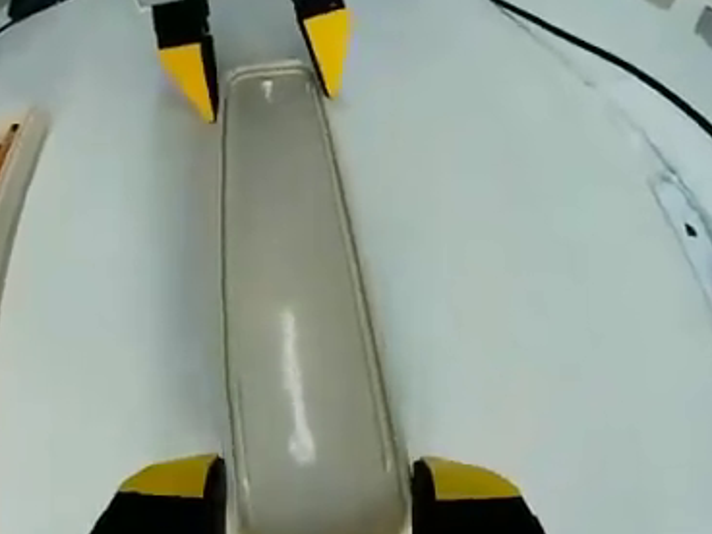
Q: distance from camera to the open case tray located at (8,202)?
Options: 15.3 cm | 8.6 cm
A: 15.3 cm
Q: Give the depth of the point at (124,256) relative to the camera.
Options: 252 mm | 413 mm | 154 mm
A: 154 mm
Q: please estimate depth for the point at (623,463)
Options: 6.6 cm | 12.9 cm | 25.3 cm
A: 12.9 cm
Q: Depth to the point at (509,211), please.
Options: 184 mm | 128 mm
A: 184 mm
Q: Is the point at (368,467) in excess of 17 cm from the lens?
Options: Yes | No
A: No
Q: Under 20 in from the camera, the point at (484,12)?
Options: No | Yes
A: Yes
